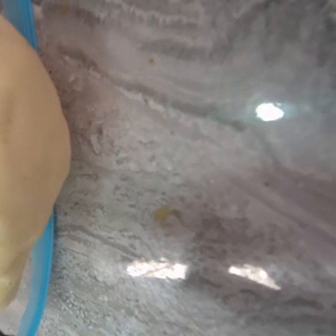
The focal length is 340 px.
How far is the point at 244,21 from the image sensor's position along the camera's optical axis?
0.292 feet

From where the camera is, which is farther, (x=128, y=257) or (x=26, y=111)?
(x=128, y=257)

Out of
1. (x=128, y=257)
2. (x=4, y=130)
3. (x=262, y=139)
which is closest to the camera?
(x=4, y=130)

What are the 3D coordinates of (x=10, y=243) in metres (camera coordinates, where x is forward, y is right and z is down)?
(0.078, -0.039, 0.018)

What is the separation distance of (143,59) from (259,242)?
0.055 meters

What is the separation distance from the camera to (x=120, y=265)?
0.121 m

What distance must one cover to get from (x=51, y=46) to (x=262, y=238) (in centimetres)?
8.2

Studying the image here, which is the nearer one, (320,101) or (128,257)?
(320,101)

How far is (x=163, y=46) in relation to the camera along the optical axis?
9.6 centimetres

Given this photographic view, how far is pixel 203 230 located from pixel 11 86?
0.213 feet

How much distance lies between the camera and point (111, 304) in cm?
12.8

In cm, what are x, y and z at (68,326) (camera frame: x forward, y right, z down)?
(14.1, -4.2, 6.5)

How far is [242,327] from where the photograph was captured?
110mm

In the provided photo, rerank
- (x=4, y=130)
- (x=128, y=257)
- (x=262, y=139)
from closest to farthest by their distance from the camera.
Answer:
1. (x=4, y=130)
2. (x=262, y=139)
3. (x=128, y=257)

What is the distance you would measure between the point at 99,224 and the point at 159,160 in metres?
0.032

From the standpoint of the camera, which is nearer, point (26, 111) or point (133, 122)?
point (26, 111)

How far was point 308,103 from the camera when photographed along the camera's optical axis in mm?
89

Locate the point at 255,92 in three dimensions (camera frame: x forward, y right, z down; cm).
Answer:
(9.2, 1.8, -1.6)

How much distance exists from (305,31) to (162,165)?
4.3 centimetres

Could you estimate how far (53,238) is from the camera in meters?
0.131

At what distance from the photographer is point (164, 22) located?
0.095m

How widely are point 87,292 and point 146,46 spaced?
0.087 m

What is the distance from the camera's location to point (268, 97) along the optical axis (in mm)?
92
